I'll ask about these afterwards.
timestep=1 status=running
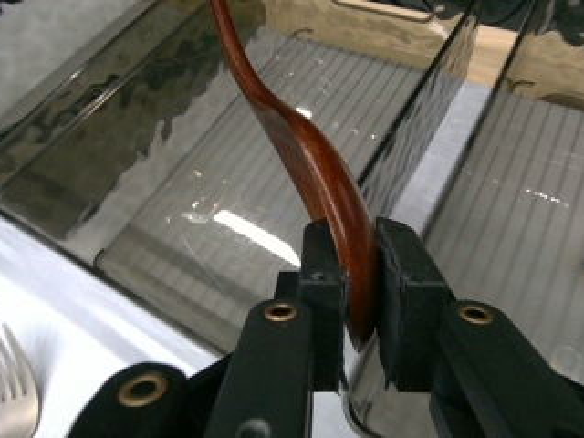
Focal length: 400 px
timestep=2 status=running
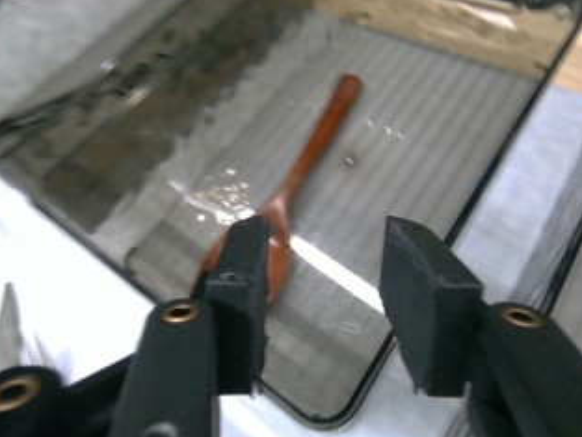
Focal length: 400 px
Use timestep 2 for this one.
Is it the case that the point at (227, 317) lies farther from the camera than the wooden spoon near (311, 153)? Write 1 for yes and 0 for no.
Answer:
0
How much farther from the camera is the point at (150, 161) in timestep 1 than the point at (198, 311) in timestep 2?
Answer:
20.8 cm
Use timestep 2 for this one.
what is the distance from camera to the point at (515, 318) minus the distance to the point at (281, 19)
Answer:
Around -24.3 cm
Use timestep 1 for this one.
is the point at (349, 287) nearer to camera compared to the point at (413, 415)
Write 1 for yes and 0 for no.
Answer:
1
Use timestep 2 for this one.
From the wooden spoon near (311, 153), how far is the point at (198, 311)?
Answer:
Around 17.7 cm
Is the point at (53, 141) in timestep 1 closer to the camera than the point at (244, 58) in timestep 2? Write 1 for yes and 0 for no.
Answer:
1
